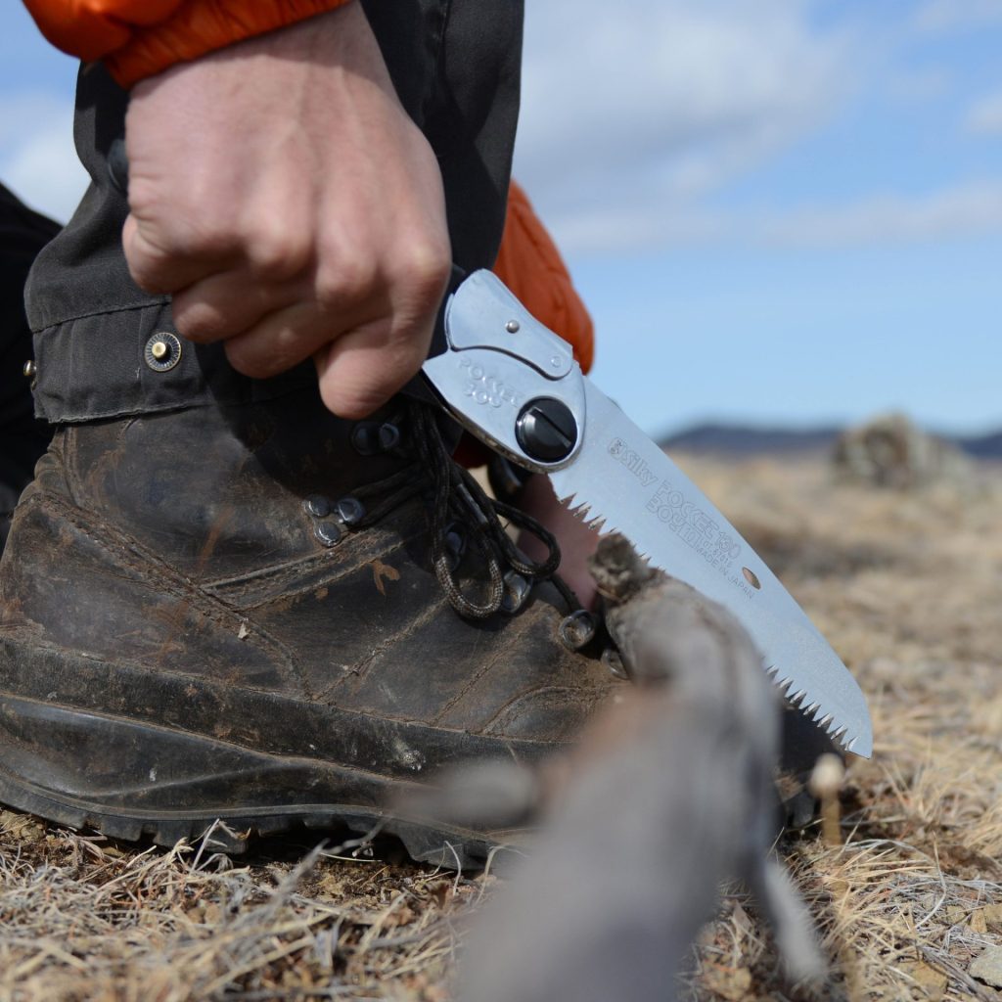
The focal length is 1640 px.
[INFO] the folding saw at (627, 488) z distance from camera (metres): 0.520
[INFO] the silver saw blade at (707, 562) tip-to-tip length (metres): 0.151
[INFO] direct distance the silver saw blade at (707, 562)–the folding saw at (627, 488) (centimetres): 3.5
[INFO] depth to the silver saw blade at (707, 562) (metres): 0.523
